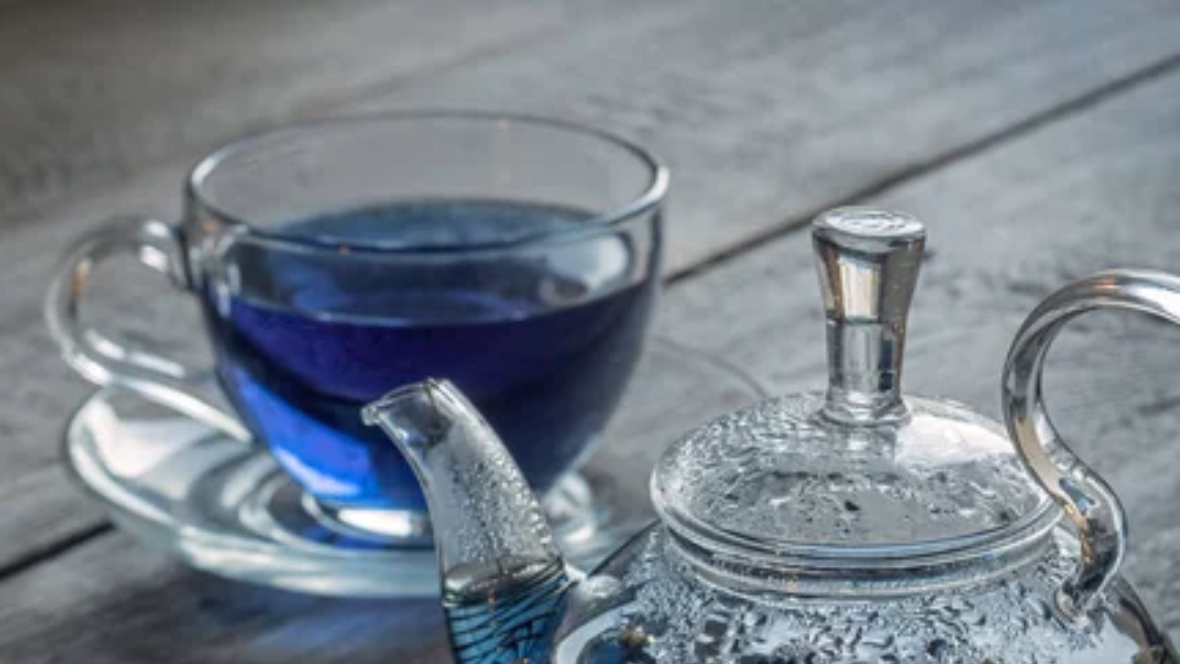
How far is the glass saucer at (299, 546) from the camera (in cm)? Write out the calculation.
Edges: (62, 451), (763, 389)
Real span ~ 16.5 cm
Span in the image = sqrt((763 - 62)**2 + (451 - 389)**2) = 704 px
Focal length ~ 4500 px
Depth = focal length * real span / span in the image = 4500 * 16.5 / 704 = 105.5 cm
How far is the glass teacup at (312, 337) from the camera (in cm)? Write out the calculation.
Edges: (44, 310), (654, 310)
Real span ~ 13.8 cm
Span in the image = 654 - 44 = 610 px
Depth = focal length * real span / span in the image = 4500 * 13.8 / 610 = 101.8 cm
